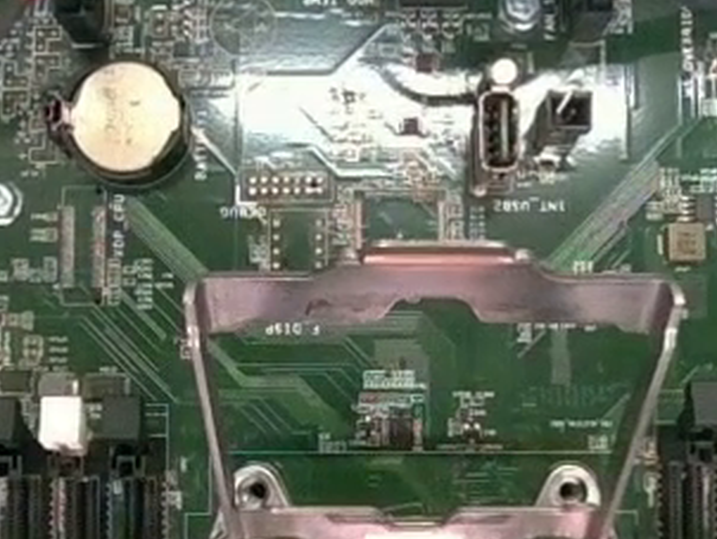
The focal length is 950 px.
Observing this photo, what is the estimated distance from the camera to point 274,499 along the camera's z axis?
0.16m

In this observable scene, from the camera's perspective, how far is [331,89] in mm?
176

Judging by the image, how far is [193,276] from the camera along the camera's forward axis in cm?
17.0

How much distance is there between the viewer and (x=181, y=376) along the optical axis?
0.549 feet

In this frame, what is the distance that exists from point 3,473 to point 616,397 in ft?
0.35

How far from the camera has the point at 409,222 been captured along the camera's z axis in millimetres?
172

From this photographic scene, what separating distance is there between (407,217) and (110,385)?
0.06 meters

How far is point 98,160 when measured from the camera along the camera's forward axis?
0.17 metres

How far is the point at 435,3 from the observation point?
0.583 feet

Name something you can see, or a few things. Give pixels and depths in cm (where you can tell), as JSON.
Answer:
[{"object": "cpu cover", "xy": [430, 274]}, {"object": "coin battery", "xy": [122, 122], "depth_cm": 16.9}]

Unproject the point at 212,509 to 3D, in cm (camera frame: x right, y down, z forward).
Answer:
(-2.6, 4.2, 16.3)

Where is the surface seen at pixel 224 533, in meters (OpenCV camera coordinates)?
(-0.023, 0.046, 0.160)

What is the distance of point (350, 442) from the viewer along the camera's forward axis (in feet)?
0.54

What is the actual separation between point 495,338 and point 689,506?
0.04 meters

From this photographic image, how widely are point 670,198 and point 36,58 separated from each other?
0.12 metres
